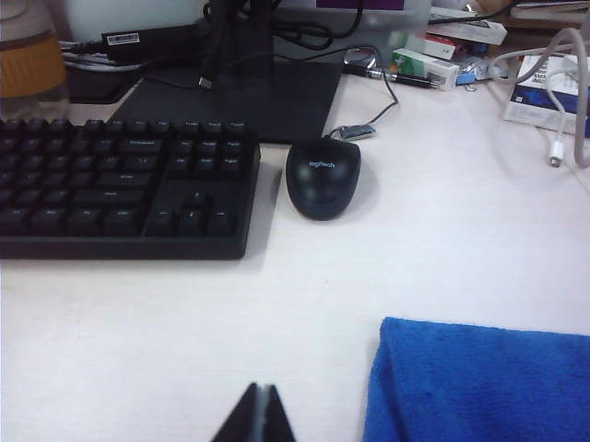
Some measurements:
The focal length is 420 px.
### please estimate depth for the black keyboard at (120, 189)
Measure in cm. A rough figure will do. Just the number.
30

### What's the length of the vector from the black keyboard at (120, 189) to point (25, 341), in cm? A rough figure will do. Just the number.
11

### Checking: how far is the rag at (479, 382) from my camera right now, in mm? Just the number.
205

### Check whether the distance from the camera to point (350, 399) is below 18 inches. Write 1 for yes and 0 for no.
1

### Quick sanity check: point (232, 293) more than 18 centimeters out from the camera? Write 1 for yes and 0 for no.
1

